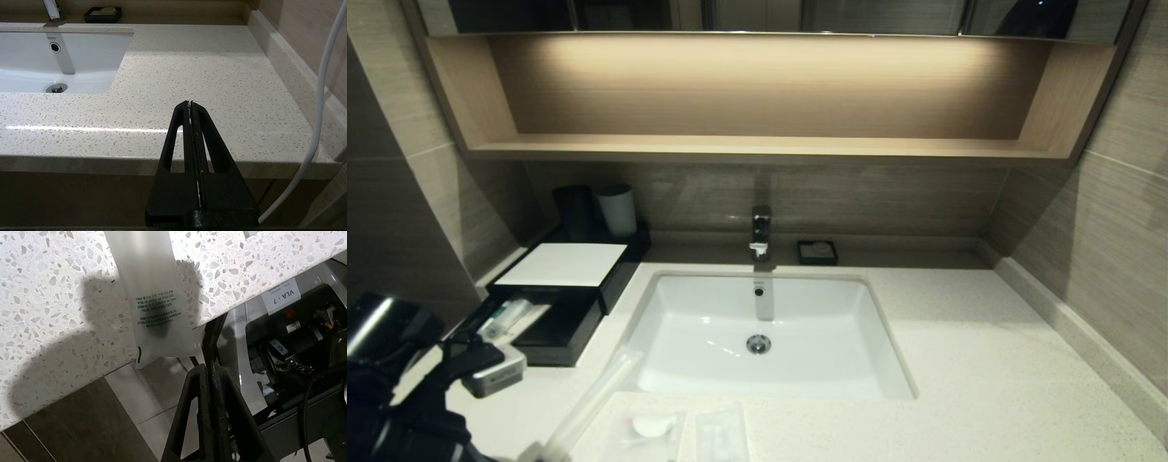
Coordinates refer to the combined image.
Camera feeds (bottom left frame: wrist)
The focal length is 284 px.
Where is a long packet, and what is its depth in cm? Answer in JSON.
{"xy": [154, 301], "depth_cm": 15.1}
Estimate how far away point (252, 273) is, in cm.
16.7
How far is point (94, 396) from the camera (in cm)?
92.0
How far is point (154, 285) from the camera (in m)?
0.152
